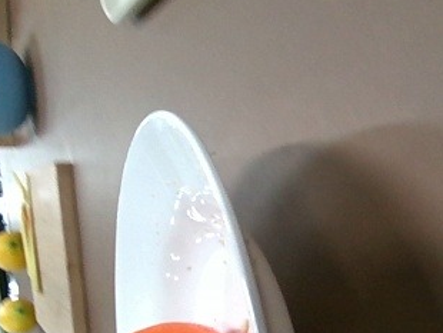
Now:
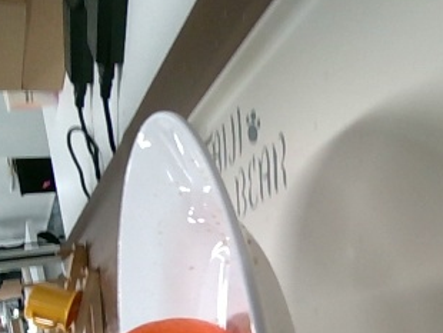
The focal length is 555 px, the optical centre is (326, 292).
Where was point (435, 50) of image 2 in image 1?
out of view
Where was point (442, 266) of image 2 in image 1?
out of view
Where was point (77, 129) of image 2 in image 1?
out of view
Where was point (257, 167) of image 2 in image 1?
out of view
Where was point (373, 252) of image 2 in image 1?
out of view
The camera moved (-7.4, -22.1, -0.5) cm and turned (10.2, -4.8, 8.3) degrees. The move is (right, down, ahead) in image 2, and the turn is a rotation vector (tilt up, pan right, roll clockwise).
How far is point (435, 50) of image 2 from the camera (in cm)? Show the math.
Match in image 1: out of view, so can't triangulate
Depth by eye ≈ 21.0 cm
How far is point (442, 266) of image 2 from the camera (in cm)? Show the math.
Match in image 1: out of view, so can't triangulate
Depth by eye ≈ 22.4 cm
